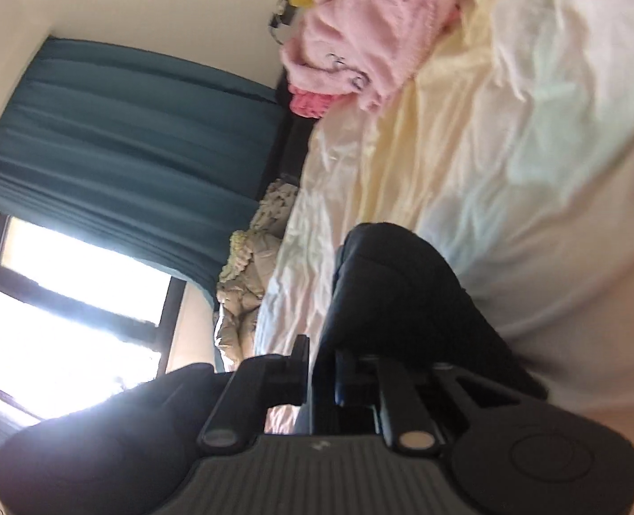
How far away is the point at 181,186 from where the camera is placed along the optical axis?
5.176ft

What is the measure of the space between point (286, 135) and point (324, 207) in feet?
4.428

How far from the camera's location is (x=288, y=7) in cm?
105.8

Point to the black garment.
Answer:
(398, 284)

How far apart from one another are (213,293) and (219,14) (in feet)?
4.340

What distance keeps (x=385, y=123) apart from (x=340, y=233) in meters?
0.161

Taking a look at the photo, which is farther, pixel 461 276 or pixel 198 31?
pixel 198 31

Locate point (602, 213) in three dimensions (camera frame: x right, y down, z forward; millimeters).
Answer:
(140, -22, 118)

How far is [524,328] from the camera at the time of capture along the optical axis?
14.9 centimetres

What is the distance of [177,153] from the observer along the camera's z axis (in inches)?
62.37

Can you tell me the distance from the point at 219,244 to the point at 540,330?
1.609 meters

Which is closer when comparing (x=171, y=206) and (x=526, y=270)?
(x=526, y=270)

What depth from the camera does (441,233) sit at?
0.252 meters

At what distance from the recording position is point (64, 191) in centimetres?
135.6

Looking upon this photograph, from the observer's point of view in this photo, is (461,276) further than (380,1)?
No

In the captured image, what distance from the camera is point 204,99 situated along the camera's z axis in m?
1.641

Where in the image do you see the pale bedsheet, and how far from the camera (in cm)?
(505, 132), 20.5 cm

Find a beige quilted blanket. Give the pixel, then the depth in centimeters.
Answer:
[246, 284], 124.5 centimeters

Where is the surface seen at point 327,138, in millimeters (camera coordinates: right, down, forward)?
(19, -213, 572)

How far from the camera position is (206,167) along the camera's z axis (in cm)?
163.3
